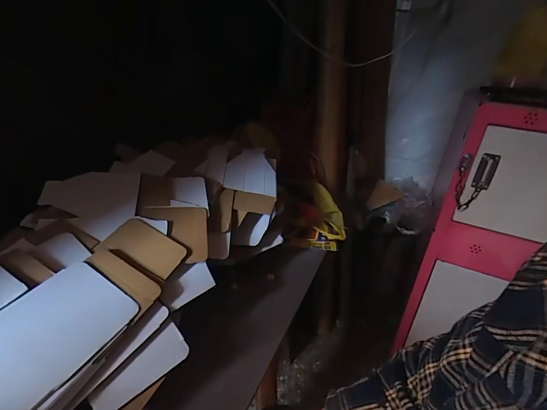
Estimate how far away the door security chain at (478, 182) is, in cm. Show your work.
Endpoints: (483, 154), (462, 211)
Physical size ~ 15.3 cm
Size in the image = sqrt((483 - 462)**2 + (211 - 154)**2) = 61 px
Focal length ~ 310 px
Depth = focal length * physical size / size in the image = 310 * 15.3 / 61 = 77.8 cm
